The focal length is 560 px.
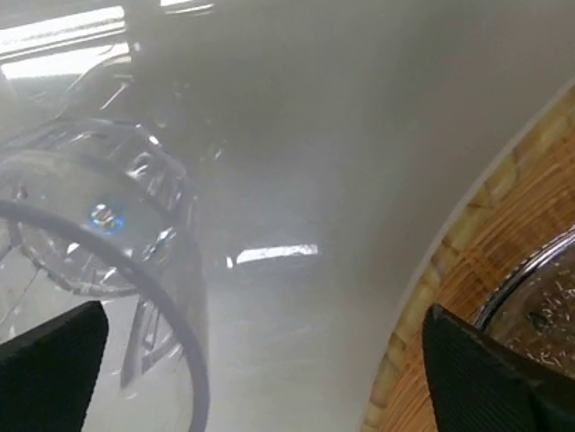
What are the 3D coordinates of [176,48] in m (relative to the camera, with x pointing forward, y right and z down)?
(0.170, -0.033, -0.050)

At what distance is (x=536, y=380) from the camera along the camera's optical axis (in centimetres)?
9.1

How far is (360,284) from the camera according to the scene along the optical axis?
208mm

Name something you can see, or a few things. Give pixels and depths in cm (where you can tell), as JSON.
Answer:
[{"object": "bin floor", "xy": [298, 117], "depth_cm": 18.1}, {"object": "woven plate", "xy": [464, 276], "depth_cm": 17.8}, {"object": "clear ribbed cup", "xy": [72, 273]}]

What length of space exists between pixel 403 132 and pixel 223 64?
6.2 centimetres

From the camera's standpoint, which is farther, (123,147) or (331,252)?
(331,252)

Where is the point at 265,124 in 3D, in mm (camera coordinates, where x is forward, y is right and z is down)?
(182, -7, -29)

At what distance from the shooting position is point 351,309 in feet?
0.698

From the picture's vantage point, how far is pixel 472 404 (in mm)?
105

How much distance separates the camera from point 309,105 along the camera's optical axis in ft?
0.590

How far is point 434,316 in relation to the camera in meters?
0.133

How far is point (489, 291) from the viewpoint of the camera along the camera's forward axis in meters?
0.183

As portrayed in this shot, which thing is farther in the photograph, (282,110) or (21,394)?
(282,110)

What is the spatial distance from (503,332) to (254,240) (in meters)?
0.093

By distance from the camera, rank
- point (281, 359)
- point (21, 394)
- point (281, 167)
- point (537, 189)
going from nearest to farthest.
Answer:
point (21, 394) < point (537, 189) < point (281, 167) < point (281, 359)

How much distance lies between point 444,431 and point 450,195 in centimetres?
9.4

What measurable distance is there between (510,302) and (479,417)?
0.095 m

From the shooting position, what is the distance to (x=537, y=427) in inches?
3.08
